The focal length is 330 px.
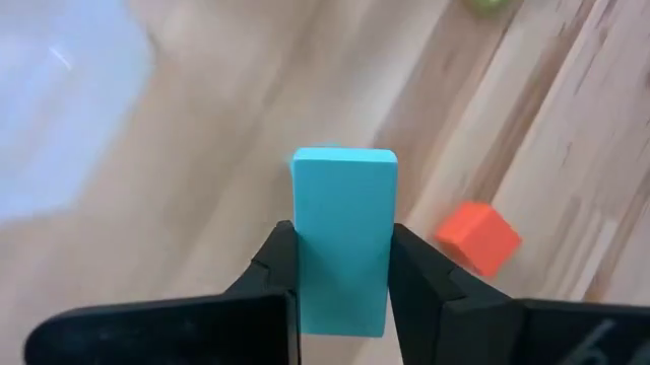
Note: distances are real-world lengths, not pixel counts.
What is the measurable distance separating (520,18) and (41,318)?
0.266 meters

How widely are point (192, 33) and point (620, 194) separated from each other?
11.49 inches

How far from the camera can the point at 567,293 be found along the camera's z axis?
0.698 ft

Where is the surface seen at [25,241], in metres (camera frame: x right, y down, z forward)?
(-0.168, 0.031, 0.181)

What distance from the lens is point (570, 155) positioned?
8.43 inches

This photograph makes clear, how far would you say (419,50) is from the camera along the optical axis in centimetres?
20.4

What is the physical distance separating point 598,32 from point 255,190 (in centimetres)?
24.8

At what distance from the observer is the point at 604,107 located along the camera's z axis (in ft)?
0.712

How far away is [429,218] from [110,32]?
217mm

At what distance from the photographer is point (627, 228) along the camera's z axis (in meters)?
0.218

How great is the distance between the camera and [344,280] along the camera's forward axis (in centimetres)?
9.7

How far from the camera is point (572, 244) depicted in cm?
21.3

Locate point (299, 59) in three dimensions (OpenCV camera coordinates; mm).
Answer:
(-17, -76, 196)

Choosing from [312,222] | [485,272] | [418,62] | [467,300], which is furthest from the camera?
[418,62]

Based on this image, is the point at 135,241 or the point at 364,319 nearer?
the point at 364,319

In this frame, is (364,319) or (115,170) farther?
(115,170)

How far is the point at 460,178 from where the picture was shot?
0.205 m
